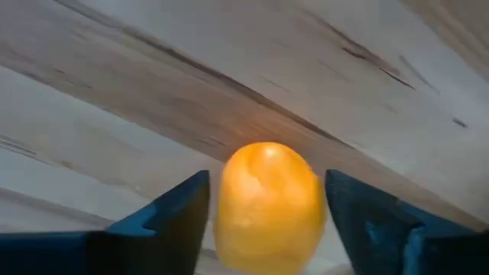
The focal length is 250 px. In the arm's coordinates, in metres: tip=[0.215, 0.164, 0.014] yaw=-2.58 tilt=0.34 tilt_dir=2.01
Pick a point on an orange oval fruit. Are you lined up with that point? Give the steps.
Orange oval fruit: pixel (267, 202)
Going straight down, the gripper lands at: (273, 180)
Error right in the image ≈ -0.002 m
Error up in the image ≈ 0.004 m
Image right, in the arm's axes = (cos(yaw), sin(yaw)) = (cos(-2.58), sin(-2.58)) = (-0.846, -0.533)
Image up, in the arm's axes = (-sin(yaw), cos(yaw)) = (0.533, -0.846)
Move = error right × image right + error up × image up = -0.002 × (-0.846, -0.533) + 0.004 × (0.533, -0.846) = (0.004, -0.002) m
New position = tip + move = (0.215, 0.164) + (0.004, -0.002) = (0.219, 0.162) m
Distance to move = √(0.004² + (-0.002)²) = 0.004 m
Lined up (within 0.02 m)? 0.004 < 0.02, so yes
